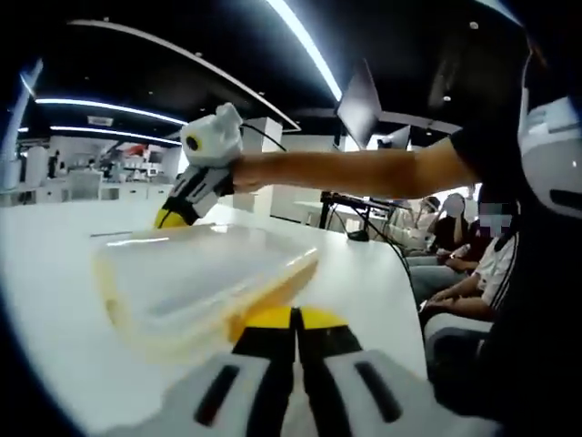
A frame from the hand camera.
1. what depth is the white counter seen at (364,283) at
0.31 metres from the camera.
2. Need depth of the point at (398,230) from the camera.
2.26 metres, roughly.
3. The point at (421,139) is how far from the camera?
I'd estimate 3.70 metres.
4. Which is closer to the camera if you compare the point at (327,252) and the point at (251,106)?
The point at (327,252) is closer to the camera.
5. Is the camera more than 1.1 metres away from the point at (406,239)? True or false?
true
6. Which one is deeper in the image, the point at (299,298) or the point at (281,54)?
Probably the point at (281,54).
